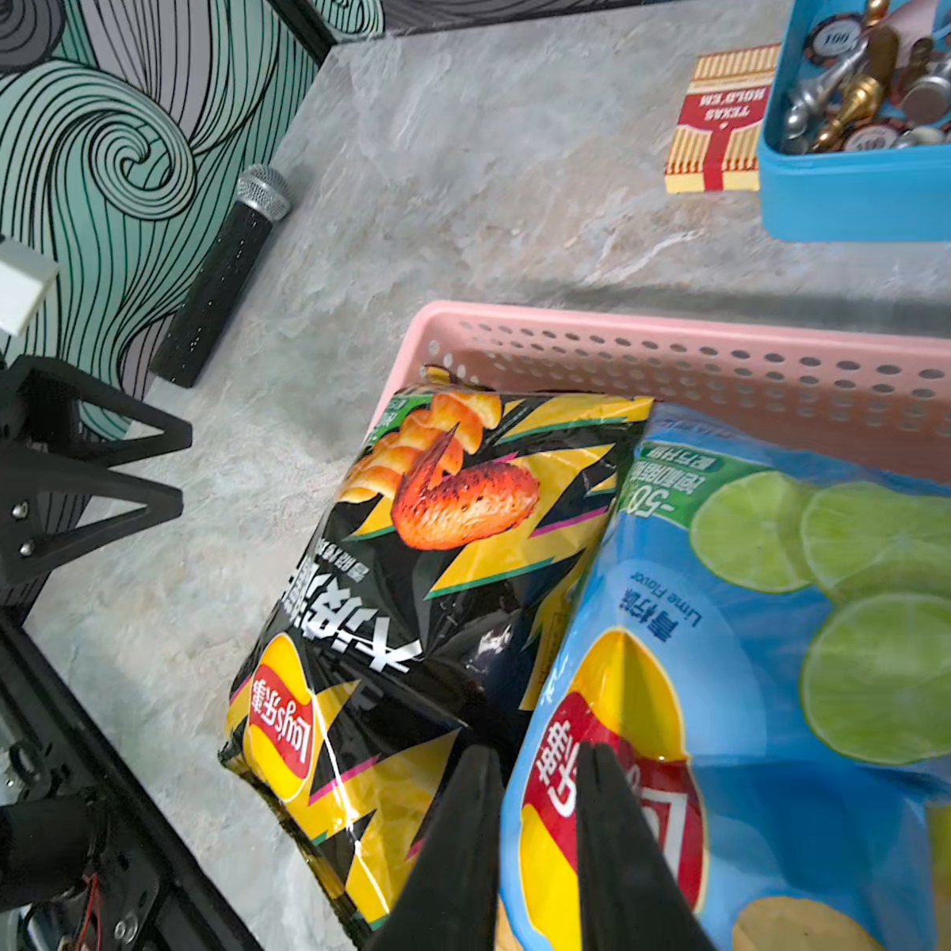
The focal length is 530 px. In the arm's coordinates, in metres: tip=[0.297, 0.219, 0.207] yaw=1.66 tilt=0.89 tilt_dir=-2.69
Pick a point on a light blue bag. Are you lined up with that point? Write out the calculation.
Light blue bag: pixel (822, 658)
Where the gripper would land if it went straight down: (608, 744)
Gap right in the picture ~ 0.053 m
Gap up in the picture ~ 0.019 m
Picture right, in the arm's axes = (cos(yaw), sin(yaw)) = (cos(1.66), sin(1.66)) = (-0.089, 0.996)
Picture up, in the arm's axes = (-sin(yaw), cos(yaw)) = (-0.996, -0.089)
Move = gap right * picture right + gap up * picture up = 0.053 * (-0.089, 0.996) + 0.019 * (-0.996, -0.089) = (-0.024, 0.051) m
Target = tip + move = (0.297, 0.219) + (-0.024, 0.051) = (0.273, 0.270) m
Distance to move = sqrt((-0.024)**2 + 0.051**2) = 0.056 m
Lined up (within 0.02 m)? 0.056 >= 0.02, so no
